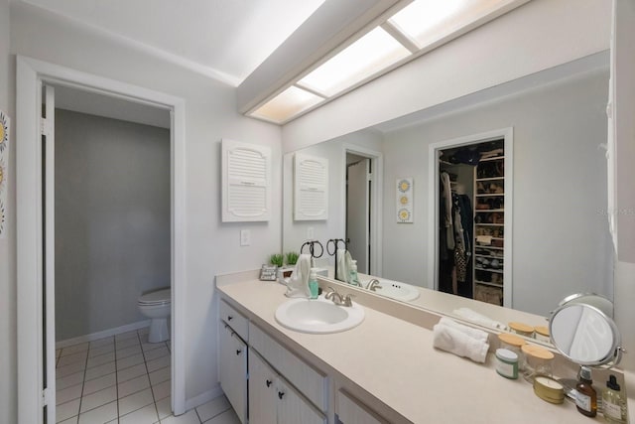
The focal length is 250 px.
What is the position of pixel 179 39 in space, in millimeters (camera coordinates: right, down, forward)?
(-811, -1011, 1442)

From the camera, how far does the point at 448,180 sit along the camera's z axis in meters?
1.15

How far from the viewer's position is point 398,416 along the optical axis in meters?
0.63

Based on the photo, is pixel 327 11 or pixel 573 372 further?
pixel 327 11

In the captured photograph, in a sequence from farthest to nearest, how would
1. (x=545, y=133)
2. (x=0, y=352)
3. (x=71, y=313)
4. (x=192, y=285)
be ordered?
1. (x=71, y=313)
2. (x=192, y=285)
3. (x=0, y=352)
4. (x=545, y=133)

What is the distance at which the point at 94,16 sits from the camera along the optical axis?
1273mm

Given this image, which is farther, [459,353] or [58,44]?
[58,44]

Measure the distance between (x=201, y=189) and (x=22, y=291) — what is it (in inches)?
37.8

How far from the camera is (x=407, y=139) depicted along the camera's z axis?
4.24ft

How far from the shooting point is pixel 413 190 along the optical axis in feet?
4.18

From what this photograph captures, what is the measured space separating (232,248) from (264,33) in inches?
54.6

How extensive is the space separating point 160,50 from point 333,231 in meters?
1.60

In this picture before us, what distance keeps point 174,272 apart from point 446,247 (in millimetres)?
1611

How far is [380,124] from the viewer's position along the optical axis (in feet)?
4.51

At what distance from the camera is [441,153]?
1.17 meters

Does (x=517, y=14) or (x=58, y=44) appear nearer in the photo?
(x=517, y=14)

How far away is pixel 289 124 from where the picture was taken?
2.00 meters

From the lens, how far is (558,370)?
2.57 ft

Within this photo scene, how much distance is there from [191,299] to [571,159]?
2.03 m

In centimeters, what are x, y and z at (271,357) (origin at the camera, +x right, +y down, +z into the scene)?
(-22, 69, 117)

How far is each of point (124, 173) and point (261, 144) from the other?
6.07 ft

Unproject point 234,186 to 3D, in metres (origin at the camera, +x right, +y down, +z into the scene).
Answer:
(-0.60, -0.19, 1.78)

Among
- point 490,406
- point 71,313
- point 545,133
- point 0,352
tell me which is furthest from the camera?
point 71,313
